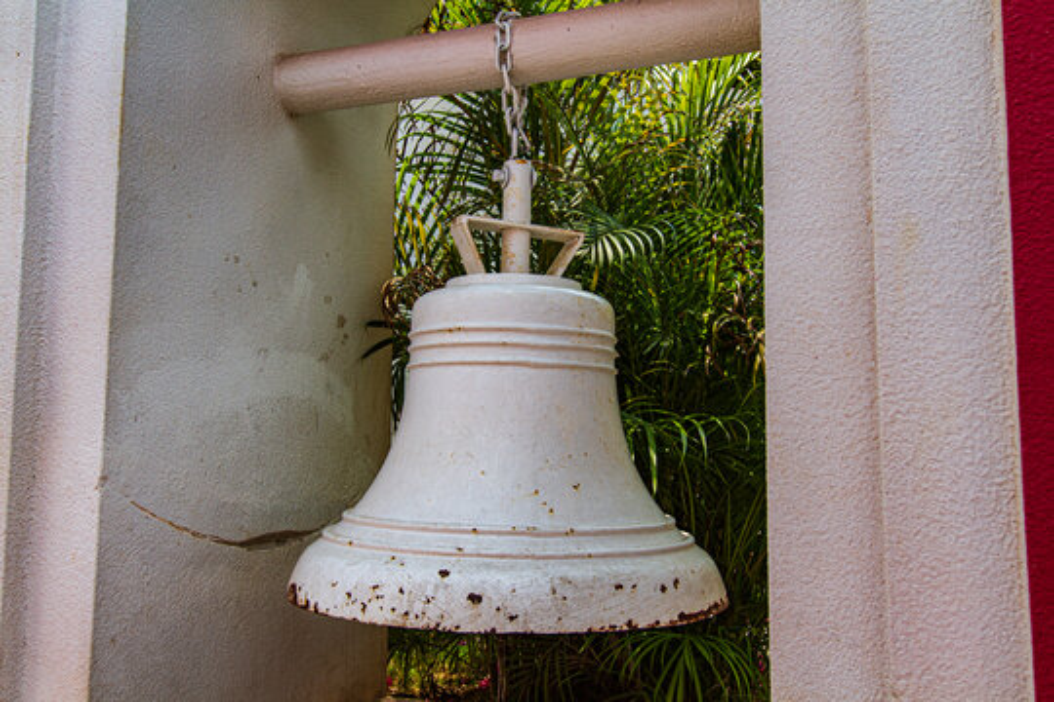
Prompt: I'm trying to figure out if the metal chain at (508, 88) or the bell at (508, 480) is closer to the camera. Which?
Response: The bell

Prompt: How long is the bell lip at (506, 591) in reality?
Response: About 1.5 feet

Prompt: Estimate, in the real 3D scene, the distance from the bell lip at (506, 591) to the bell at (508, 480).
Response: About 0.5 feet

